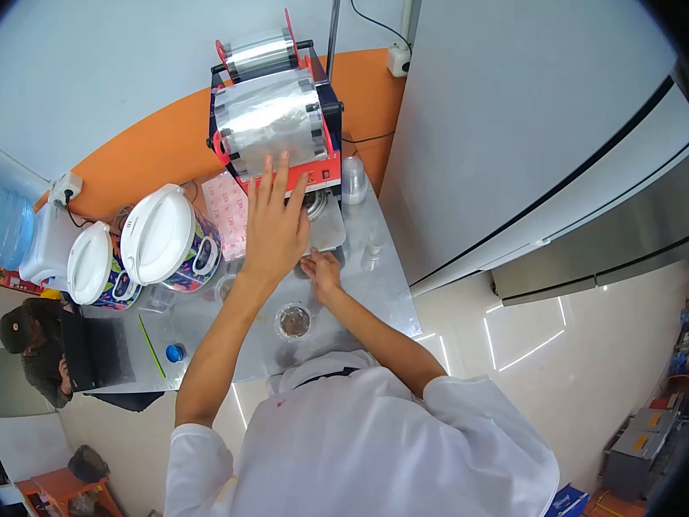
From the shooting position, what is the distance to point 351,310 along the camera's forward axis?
1.634 feet

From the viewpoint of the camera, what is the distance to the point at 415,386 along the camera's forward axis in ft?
1.313

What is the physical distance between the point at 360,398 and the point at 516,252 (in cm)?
39.7

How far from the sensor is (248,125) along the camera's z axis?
29.2 centimetres

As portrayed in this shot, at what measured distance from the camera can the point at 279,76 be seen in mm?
287

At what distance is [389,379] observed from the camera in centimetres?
39.9

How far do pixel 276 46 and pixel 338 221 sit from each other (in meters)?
0.414

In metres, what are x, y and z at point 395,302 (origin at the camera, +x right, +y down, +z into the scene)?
(0.138, 0.119, 0.701)

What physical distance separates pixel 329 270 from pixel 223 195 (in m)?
0.484

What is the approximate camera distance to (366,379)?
370 millimetres

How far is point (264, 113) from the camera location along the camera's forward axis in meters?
0.288

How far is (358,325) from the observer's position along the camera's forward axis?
47.9cm

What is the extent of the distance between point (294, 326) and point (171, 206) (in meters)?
0.419

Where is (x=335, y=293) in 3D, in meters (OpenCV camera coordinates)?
(-0.017, 0.069, 0.513)

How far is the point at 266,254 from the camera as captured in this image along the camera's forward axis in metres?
0.340

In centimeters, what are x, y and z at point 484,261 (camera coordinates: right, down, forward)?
(33.3, 0.6, 56.3)
